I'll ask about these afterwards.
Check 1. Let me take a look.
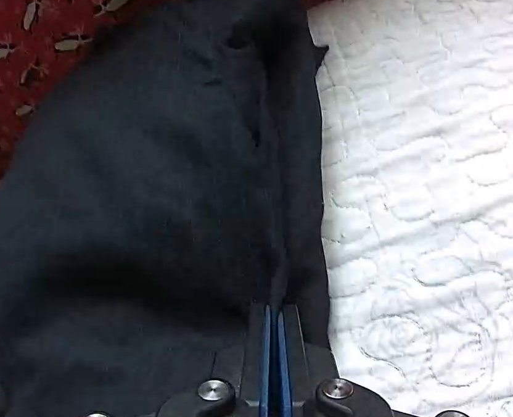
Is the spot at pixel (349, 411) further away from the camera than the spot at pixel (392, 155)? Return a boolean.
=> false
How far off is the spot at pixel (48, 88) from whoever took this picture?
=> 0.426 m
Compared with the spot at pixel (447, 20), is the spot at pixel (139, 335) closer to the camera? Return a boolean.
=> true
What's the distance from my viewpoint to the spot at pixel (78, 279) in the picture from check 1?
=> 0.133 m
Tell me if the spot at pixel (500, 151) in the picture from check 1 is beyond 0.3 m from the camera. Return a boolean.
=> false
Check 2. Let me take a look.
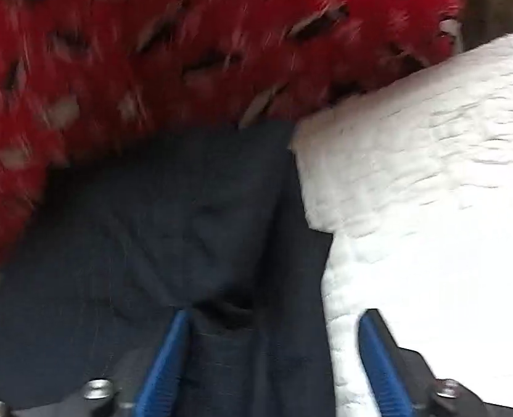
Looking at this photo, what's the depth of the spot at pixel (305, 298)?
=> 0.156 m
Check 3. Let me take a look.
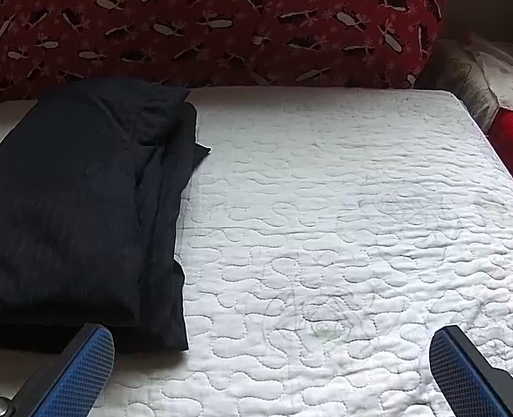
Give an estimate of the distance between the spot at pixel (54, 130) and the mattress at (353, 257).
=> 0.307 m
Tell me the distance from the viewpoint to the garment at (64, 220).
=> 0.239 m
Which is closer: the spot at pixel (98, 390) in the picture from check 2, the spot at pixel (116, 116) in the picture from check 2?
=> the spot at pixel (98, 390) in the picture from check 2
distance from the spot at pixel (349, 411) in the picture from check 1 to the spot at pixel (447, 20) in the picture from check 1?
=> 0.207 m
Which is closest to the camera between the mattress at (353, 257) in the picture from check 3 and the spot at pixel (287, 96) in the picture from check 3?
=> the mattress at (353, 257) in the picture from check 3
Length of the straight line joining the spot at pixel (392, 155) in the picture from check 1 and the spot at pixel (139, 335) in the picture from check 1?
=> 0.122 m
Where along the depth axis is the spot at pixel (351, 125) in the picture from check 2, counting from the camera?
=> 0.220 m
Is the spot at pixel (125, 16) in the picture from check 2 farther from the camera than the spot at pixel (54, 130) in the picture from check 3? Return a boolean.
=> false
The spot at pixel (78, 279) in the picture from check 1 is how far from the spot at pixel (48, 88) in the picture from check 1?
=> 0.402 m
